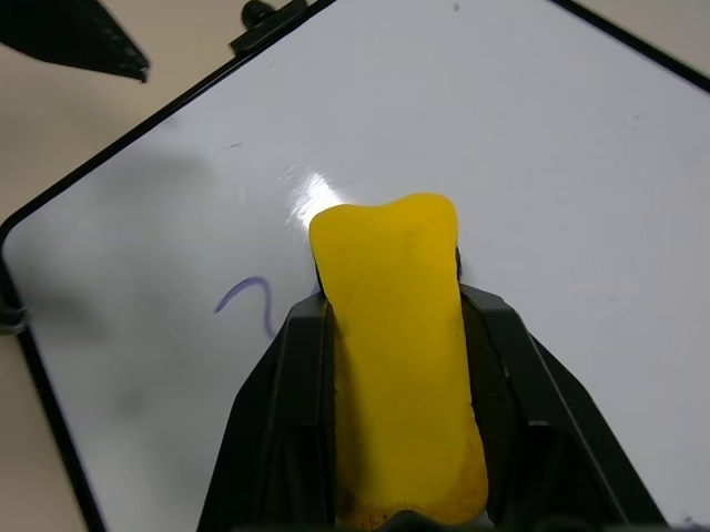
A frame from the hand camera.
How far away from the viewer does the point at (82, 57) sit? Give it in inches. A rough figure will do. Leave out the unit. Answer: 4
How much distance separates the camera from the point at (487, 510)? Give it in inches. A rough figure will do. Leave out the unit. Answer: 3
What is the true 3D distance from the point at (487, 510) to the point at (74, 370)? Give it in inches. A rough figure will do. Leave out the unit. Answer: 4
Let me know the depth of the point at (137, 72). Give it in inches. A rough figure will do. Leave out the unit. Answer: 5
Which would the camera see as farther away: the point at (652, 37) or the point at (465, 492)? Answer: point at (652, 37)
